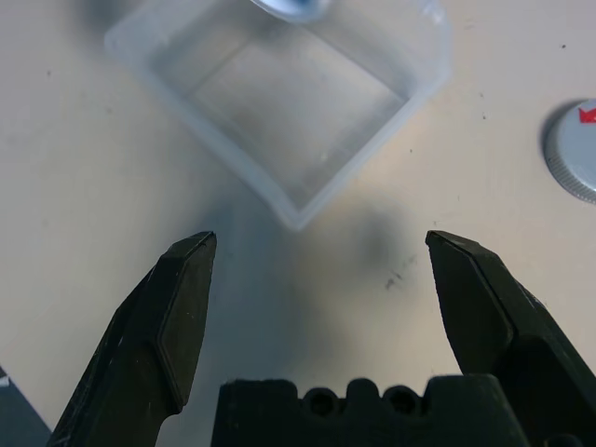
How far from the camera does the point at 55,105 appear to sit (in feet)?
0.700

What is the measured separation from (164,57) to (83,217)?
4.11 inches

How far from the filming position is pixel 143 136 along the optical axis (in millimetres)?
202

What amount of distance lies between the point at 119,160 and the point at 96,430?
16.4cm

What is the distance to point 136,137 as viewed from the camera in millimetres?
202

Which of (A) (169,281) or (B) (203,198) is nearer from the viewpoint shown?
(A) (169,281)

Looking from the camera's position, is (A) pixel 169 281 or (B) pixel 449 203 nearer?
(A) pixel 169 281

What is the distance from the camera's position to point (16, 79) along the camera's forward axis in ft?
0.726

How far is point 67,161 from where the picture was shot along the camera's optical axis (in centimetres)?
20.1

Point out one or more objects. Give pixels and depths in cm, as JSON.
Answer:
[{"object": "box", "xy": [290, 103], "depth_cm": 20.0}]

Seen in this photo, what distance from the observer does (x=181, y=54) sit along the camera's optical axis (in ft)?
0.709

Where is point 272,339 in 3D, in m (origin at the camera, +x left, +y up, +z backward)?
(0.008, -0.052, -0.166)

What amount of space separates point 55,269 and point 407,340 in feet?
0.567

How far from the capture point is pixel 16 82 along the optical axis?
0.724 feet

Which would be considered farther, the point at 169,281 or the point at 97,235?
the point at 97,235

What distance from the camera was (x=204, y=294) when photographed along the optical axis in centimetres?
11.7

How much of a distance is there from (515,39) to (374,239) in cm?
13.9

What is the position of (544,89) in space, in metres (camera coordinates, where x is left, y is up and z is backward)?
(-0.132, 0.070, -0.190)
